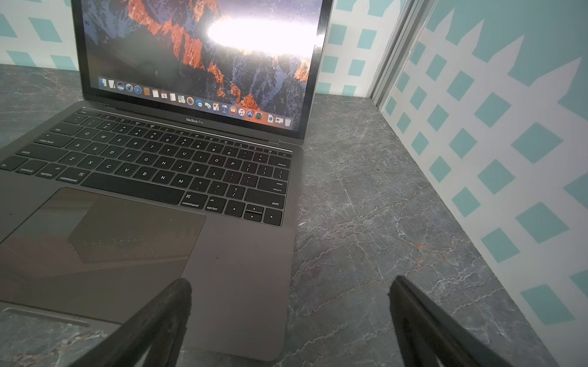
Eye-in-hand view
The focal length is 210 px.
Question: Give the along-axis distance from the fingertip plane to the laptop at (149, 186). I need it in centimetres. Leave out the unit.
Answer: 12.1

Question: On which side, left or right, of the fingers is the laptop at (149, 186)?
Answer: left

